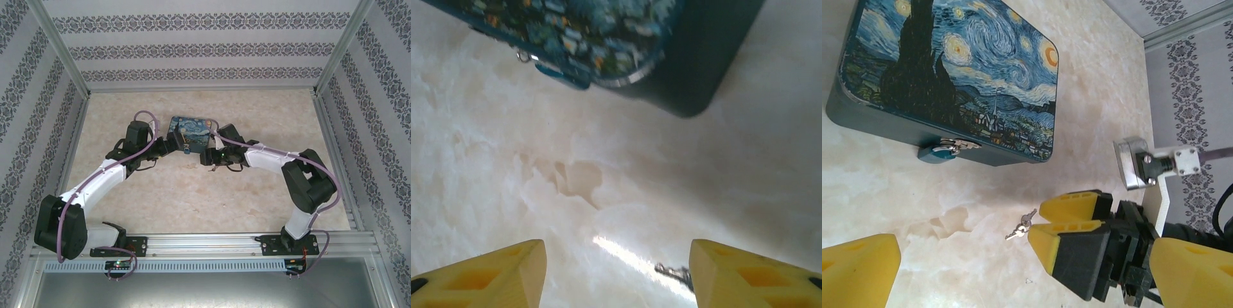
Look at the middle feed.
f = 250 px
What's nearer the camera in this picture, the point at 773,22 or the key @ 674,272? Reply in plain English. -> It's the point at 773,22.
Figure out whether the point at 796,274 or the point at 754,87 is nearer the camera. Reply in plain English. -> The point at 796,274 is closest.
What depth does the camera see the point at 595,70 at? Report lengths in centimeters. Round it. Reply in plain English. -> It's roughly 7 cm from the lens.
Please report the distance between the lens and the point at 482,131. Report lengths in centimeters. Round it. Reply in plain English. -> Maybe 22 cm.
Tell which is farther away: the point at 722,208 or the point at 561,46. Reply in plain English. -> Farther: the point at 722,208
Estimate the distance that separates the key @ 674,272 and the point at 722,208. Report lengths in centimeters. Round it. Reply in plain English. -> They're about 4 cm apart.
